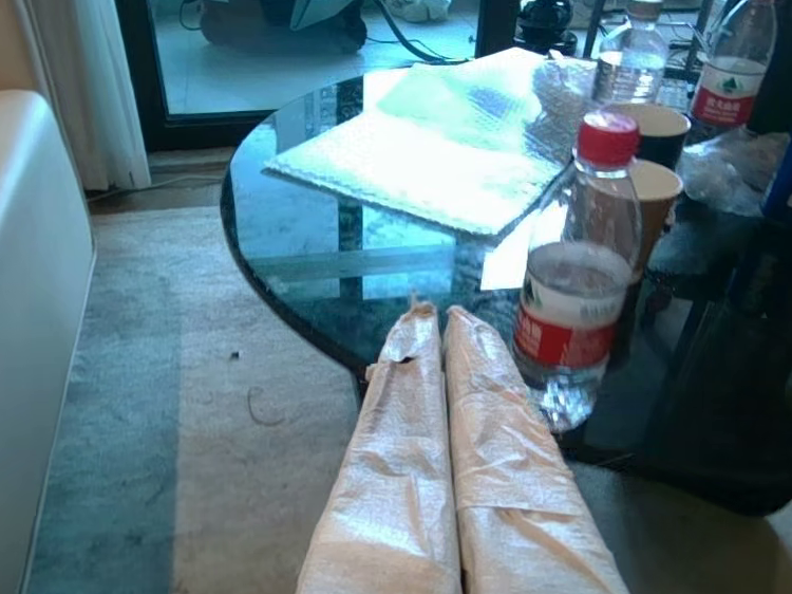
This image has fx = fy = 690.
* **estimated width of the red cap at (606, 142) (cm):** 3.3
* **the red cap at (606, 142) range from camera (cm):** 37.0
